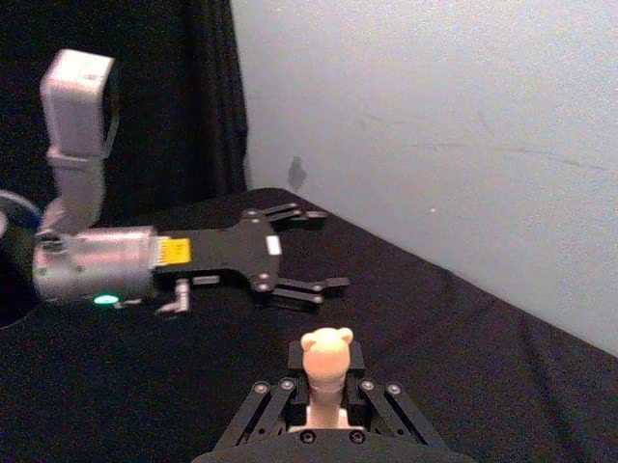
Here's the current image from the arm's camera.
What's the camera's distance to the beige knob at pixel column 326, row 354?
0.133 meters

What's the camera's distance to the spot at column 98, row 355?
0.381 meters

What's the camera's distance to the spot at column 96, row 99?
0.179 meters

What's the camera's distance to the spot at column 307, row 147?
0.723 meters

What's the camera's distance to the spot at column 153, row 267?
0.282 meters

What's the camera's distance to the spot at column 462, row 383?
0.345 meters

